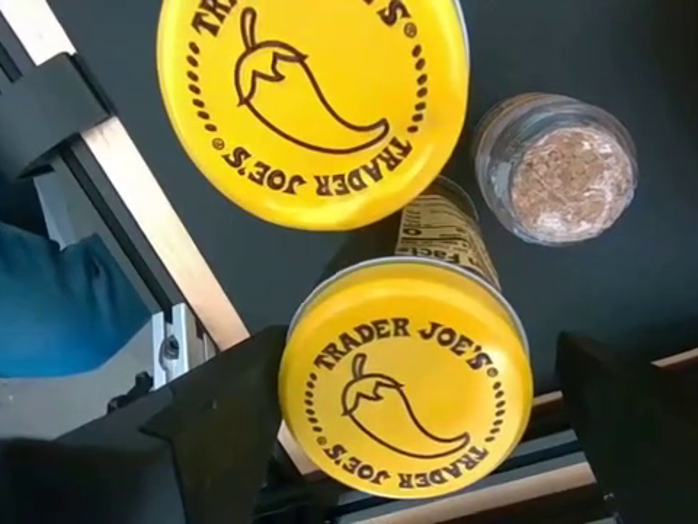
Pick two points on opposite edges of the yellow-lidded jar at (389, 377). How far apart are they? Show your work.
True span ≈ 4.6 cm
Edges: (279, 377), (531, 377)
Span in the image = 531 - 279 = 252 px
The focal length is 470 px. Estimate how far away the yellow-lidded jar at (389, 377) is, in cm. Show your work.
Distance from the camera = focal length × true span / span in the image = 470 × 4.6 / 252 = 8.6 cm
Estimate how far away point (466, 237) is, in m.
0.113
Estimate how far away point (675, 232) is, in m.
0.178
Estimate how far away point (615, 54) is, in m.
0.158
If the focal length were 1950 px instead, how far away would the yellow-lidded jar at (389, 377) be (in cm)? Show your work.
Distance from the camera = focal length × true span / span in the image = 1950 × 4.6 / 252 = 35.6 cm
